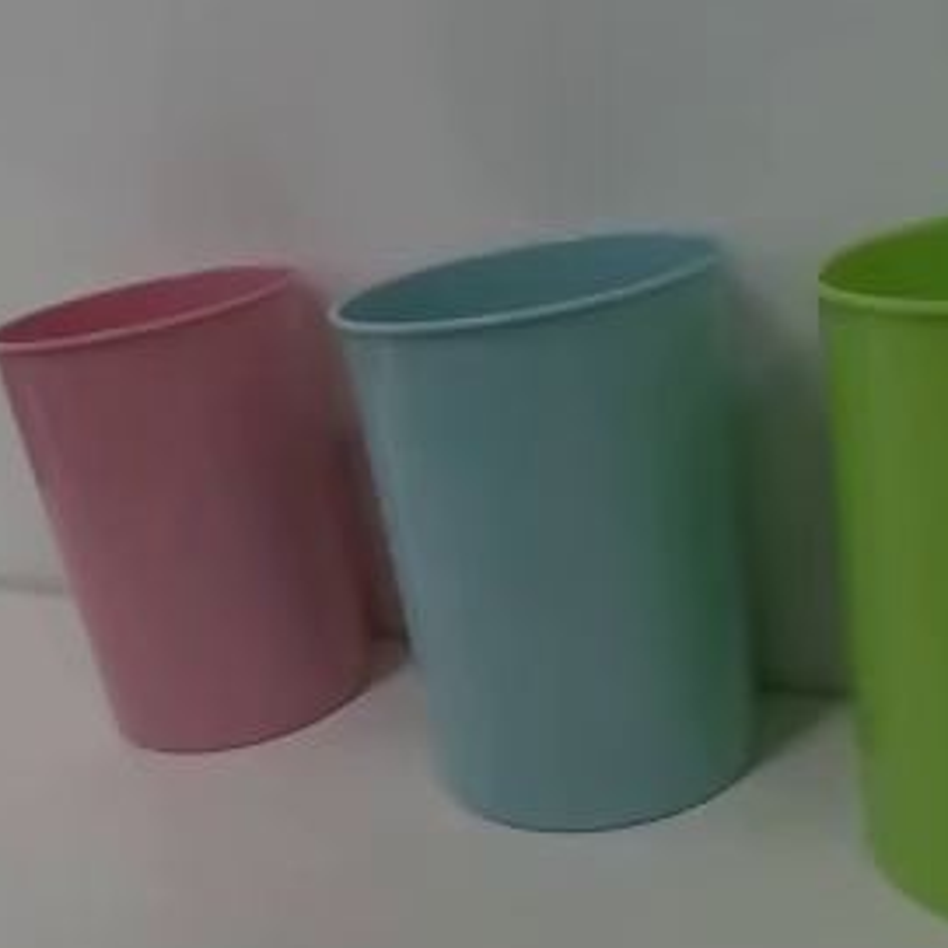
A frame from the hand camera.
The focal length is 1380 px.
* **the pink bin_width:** 0.16 m
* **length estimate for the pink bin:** 0.27 m
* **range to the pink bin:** 0.66 m
